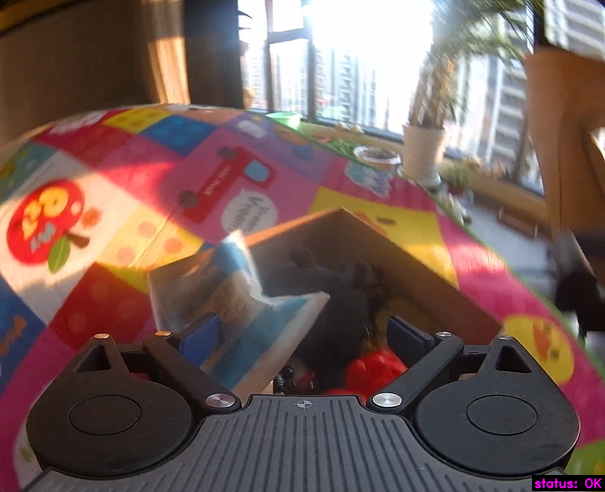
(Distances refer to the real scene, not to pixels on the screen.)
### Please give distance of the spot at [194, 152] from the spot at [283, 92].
approx. 2967 millimeters

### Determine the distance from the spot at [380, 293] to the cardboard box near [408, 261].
approx. 35 millimeters

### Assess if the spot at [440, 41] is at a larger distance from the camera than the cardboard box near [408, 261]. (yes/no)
yes

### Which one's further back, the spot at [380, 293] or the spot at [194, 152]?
the spot at [194, 152]

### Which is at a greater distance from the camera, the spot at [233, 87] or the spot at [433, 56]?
the spot at [433, 56]

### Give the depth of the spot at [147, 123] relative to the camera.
approx. 385 millimeters

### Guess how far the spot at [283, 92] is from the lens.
approx. 2855 millimeters

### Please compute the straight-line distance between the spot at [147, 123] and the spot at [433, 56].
approx. 1718 millimeters

